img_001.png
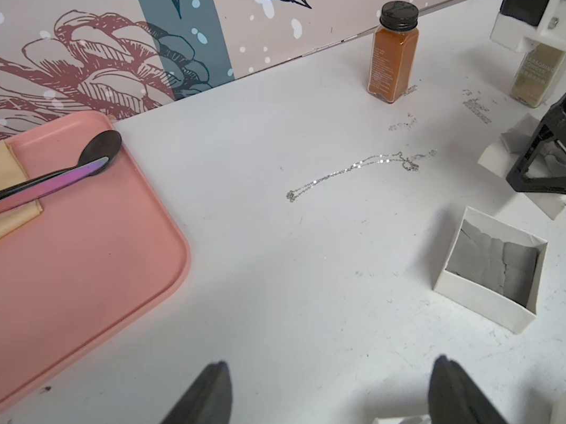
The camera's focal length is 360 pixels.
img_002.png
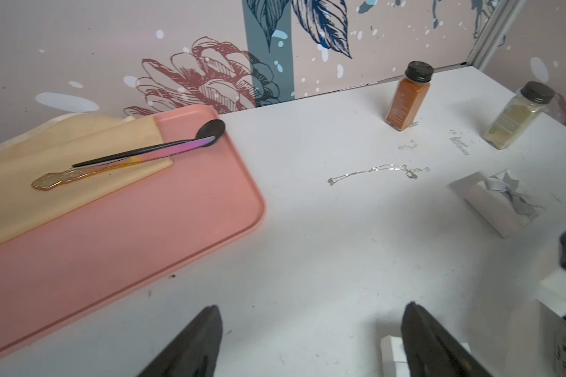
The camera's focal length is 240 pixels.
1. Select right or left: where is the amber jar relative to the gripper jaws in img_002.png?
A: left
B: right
B
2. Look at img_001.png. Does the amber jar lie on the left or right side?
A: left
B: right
B
